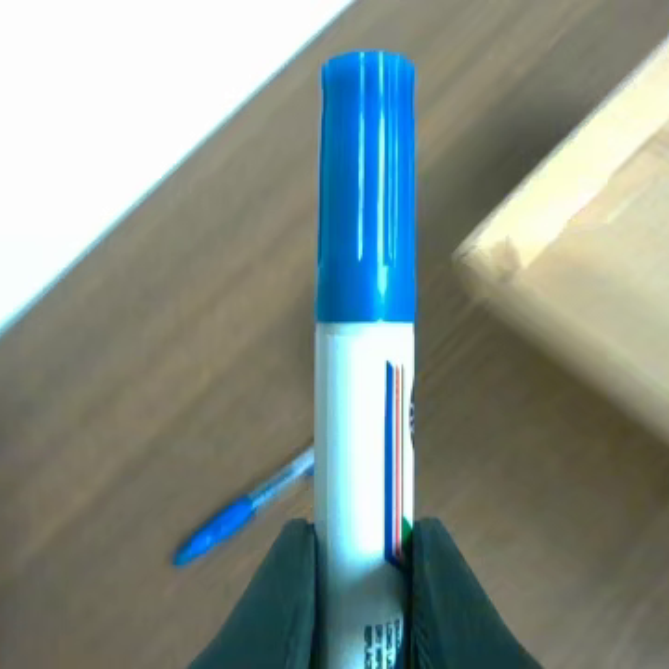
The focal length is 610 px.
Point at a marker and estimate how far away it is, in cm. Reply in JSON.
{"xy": [367, 77], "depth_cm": 8.1}
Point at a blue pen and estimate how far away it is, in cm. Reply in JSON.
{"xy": [223, 526], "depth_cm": 34.3}
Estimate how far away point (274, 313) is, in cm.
38.5
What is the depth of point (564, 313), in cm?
26.2
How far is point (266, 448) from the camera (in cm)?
35.9
